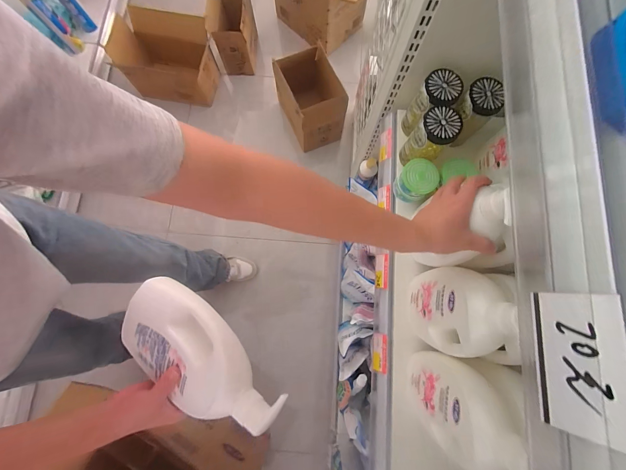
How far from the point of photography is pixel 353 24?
4.494 ft

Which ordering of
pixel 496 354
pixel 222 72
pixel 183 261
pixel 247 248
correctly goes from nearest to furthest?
1. pixel 496 354
2. pixel 183 261
3. pixel 247 248
4. pixel 222 72

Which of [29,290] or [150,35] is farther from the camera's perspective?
[150,35]

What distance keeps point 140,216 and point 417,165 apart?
100.0 centimetres

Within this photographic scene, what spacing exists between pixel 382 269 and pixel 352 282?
327 mm

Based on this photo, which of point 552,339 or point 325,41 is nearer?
point 552,339

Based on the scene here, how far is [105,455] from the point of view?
804 millimetres

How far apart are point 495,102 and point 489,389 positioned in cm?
47.2

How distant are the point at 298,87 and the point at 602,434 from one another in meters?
1.468

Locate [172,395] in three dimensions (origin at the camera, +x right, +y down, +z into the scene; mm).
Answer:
(-181, 208, 359)

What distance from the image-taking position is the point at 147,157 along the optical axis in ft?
0.599

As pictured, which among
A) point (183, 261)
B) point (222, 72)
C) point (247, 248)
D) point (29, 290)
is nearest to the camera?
point (29, 290)

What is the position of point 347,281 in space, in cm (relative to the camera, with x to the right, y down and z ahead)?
(11.1, 14.7, 88.8)

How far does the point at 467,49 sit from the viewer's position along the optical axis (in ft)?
1.908

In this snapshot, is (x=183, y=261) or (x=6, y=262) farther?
(x=183, y=261)

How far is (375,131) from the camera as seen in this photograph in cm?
78.6

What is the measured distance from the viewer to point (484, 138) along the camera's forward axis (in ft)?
1.994

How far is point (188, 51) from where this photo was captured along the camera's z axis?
1.295m

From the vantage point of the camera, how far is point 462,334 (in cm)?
39.3

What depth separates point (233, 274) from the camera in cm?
111.5

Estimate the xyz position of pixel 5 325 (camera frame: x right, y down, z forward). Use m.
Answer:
(-0.253, 0.074, 0.229)

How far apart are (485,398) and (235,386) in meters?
0.316

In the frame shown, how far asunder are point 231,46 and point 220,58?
0.362ft
